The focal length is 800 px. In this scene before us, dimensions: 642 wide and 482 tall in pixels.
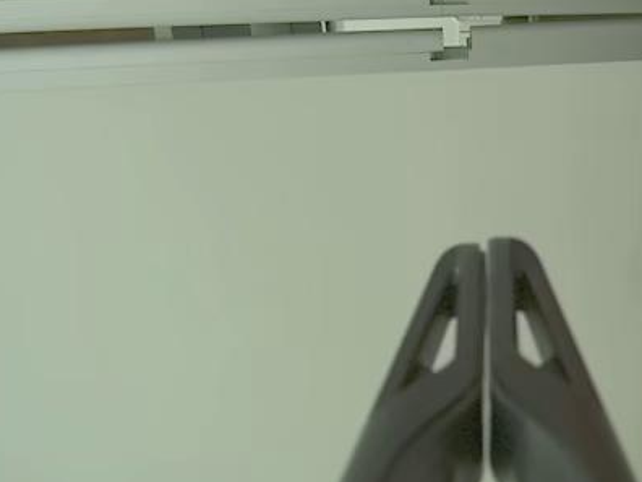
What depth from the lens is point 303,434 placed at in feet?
3.399

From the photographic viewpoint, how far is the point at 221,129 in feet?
2.617

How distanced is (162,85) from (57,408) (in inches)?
18.21

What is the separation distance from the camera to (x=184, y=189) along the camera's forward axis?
2.759 ft

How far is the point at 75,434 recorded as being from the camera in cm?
106.2

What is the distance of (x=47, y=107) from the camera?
0.806 meters

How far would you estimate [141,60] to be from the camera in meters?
0.766

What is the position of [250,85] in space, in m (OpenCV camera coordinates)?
(-0.065, -0.147, 0.769)

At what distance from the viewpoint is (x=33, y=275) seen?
92.3cm

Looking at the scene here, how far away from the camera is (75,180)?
2.781 ft

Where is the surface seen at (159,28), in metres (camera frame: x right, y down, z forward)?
(-0.146, -0.195, 0.758)

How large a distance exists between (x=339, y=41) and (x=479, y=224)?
23.9 centimetres

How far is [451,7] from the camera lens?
0.705 meters

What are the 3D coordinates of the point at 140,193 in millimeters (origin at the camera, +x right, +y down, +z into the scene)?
(-179, -48, 849)
